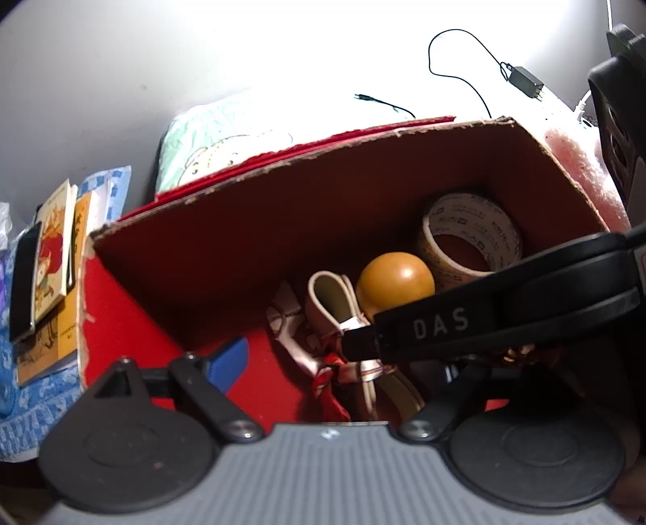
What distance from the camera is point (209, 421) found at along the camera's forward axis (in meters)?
0.06

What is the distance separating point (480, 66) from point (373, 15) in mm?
271

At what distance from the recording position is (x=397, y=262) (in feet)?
0.66

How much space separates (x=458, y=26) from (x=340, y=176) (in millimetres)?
541

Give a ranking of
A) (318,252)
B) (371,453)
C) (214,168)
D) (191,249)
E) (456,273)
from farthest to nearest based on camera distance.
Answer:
(214,168) → (318,252) → (456,273) → (191,249) → (371,453)

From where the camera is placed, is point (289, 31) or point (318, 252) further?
point (289, 31)

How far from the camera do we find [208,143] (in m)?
0.37

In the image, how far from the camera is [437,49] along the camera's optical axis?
45.2 cm

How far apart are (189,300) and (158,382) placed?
0.476 feet

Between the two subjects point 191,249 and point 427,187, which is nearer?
point 191,249

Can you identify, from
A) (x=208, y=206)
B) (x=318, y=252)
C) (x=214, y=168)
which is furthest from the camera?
(x=214, y=168)

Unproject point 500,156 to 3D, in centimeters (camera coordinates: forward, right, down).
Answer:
(20.0, 13.2, -8.8)

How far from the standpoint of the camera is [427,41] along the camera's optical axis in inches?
17.16

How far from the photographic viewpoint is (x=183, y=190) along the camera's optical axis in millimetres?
146

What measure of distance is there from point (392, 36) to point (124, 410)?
600 mm

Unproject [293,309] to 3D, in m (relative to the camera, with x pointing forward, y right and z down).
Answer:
(0.237, -0.032, 0.033)

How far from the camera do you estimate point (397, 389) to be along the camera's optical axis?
186mm

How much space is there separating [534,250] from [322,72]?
1.488 feet

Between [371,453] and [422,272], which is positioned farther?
[422,272]

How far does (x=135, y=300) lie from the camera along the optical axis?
0.17 m

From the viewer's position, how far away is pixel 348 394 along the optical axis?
0.18m

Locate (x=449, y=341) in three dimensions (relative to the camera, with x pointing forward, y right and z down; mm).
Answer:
(76, 31, 20)

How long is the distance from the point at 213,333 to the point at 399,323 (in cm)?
19.1
